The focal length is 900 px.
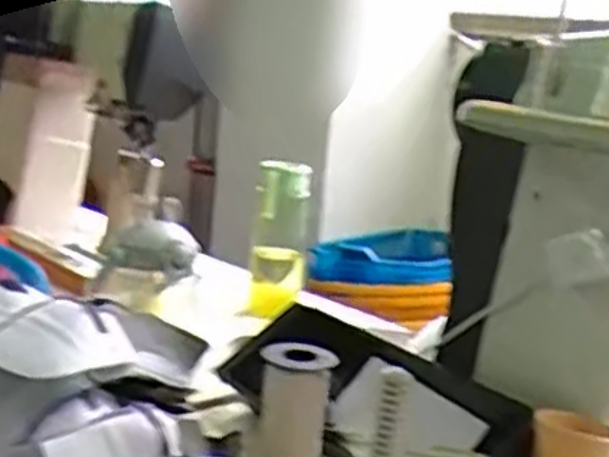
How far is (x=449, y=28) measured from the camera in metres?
2.021

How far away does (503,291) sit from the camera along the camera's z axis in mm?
788

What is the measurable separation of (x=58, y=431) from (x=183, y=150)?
138.9cm

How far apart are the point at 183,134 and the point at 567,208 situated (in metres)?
1.208

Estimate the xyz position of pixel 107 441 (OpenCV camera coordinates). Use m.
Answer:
(-0.118, 0.128, 0.543)

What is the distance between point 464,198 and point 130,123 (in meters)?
0.588

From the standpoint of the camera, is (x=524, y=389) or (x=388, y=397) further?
(x=524, y=389)

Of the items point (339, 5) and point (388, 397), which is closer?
point (388, 397)

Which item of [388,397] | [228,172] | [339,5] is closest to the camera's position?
[388,397]

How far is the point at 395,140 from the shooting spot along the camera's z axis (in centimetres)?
218.9

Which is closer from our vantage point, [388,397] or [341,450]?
[388,397]

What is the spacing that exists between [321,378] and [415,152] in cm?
166.7

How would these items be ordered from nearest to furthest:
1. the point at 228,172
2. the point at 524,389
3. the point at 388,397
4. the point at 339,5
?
the point at 388,397 → the point at 524,389 → the point at 339,5 → the point at 228,172

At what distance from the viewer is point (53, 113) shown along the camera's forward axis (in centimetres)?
147.2

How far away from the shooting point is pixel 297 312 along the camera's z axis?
2.964ft

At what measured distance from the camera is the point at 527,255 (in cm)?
77.6

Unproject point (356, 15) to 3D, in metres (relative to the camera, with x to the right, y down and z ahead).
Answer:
(0.099, -0.408, 1.712)

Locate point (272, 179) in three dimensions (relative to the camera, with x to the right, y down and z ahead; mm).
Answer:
(-39, -60, 1103)

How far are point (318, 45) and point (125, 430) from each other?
1.237 metres

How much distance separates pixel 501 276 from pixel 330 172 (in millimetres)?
1201

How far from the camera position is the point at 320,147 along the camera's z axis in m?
1.918

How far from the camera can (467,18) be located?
2.081 metres

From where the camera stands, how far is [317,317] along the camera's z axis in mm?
910
